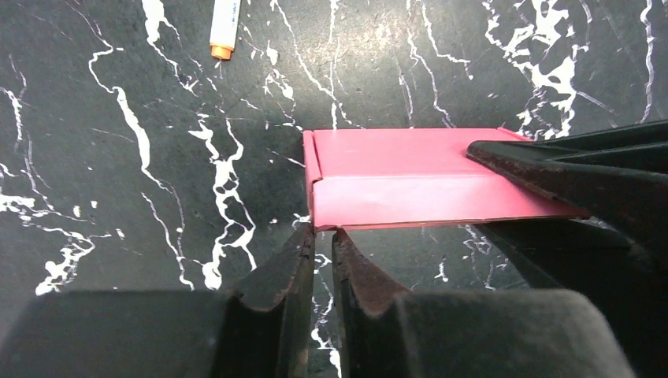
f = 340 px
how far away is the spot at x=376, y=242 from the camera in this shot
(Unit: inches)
The camera is 9.2 inches from the spot at x=376, y=242.

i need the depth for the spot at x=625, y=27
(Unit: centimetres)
21.1 centimetres or so.

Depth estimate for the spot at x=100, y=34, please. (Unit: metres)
Depth: 0.186 metres.

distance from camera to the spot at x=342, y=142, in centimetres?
Roughly 18.1 centimetres from the viewpoint.

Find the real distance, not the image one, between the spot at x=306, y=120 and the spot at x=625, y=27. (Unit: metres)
Around 0.208 metres.

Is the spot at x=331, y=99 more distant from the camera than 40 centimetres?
Nope

